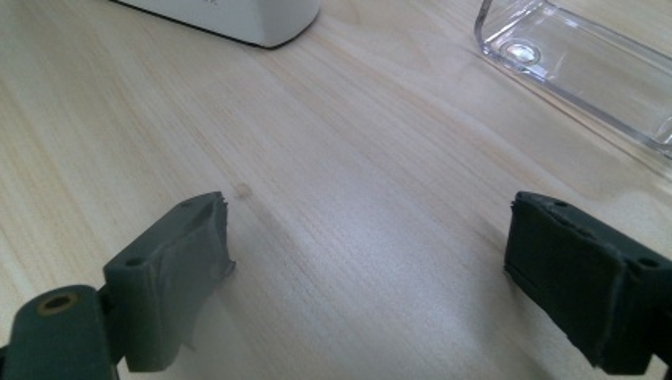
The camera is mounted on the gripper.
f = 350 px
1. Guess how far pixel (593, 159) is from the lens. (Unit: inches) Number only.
4.6
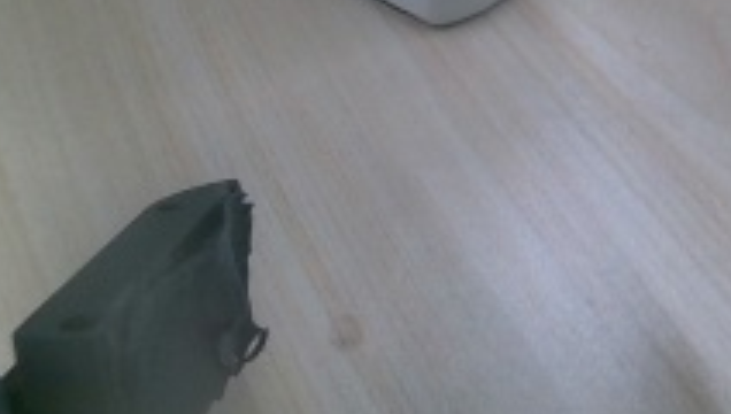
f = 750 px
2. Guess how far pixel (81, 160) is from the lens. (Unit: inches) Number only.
6.2
